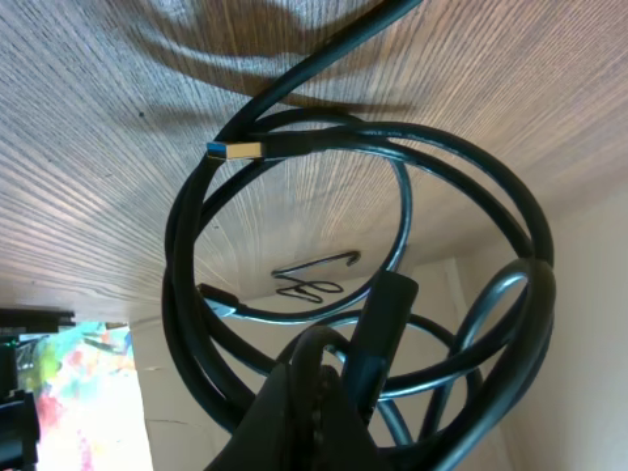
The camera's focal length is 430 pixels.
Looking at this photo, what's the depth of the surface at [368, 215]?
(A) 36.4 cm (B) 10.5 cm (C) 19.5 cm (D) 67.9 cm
A
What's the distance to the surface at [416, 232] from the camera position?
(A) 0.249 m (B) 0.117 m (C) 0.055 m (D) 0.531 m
D
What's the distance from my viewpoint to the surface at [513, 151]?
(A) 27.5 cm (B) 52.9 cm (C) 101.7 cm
A
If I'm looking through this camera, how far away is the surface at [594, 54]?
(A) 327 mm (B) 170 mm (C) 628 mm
B
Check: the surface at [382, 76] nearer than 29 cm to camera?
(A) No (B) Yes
B
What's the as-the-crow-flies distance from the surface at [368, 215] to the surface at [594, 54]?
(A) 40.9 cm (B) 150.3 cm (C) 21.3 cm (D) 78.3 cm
C
